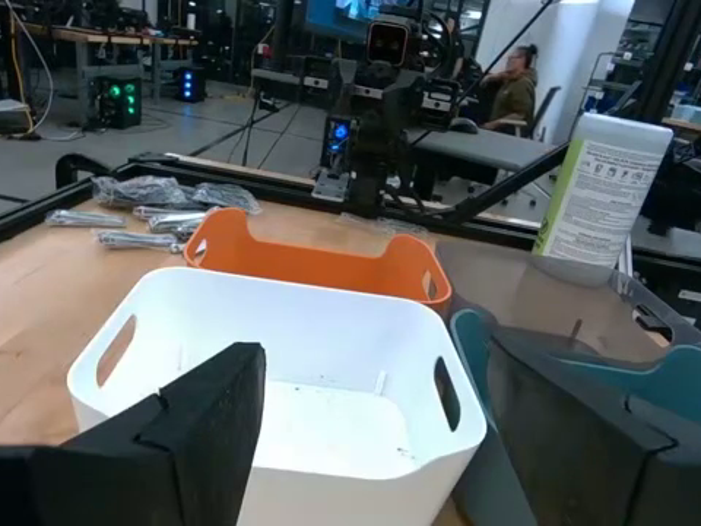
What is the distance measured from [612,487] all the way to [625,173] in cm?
62.3

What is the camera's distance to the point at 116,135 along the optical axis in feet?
11.991

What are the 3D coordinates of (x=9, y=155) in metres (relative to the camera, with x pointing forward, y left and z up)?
(3.110, 2.327, 0.733)

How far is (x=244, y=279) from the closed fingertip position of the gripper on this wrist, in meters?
0.214

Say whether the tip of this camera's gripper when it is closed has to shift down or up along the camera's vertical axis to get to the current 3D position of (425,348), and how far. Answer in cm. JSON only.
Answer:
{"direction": "down", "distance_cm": 3.7}

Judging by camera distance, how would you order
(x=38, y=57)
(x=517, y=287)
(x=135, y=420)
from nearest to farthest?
(x=135, y=420) < (x=517, y=287) < (x=38, y=57)

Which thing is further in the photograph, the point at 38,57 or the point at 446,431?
the point at 38,57

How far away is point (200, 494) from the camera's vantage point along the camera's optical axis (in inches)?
2.63

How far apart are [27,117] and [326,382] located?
13.924 feet

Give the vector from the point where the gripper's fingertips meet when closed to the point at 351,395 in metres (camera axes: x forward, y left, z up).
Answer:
(0.239, 0.005, -0.077)

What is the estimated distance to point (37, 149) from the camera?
3309 mm

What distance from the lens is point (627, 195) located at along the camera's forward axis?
60.2 cm

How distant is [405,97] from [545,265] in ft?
0.945

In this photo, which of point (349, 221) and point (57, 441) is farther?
point (349, 221)

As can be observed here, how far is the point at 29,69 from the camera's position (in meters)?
3.716

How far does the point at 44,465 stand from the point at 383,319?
0.299m

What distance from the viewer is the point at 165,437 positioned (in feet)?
0.196

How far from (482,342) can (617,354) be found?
214 mm

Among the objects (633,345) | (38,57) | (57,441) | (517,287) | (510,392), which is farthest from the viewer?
(38,57)

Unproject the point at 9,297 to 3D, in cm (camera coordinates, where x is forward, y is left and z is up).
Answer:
(38.3, 28.7, -2.9)

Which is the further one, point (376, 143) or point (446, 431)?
point (376, 143)

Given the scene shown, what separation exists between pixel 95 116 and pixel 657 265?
13.752ft

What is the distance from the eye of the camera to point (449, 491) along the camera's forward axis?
229mm

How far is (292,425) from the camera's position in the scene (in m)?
0.311

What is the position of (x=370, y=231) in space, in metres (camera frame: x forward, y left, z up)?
(0.692, -0.028, 0.045)

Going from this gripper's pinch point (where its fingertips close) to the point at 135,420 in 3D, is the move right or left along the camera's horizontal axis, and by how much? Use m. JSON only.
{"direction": "left", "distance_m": 0.035}

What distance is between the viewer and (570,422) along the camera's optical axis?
7.5cm
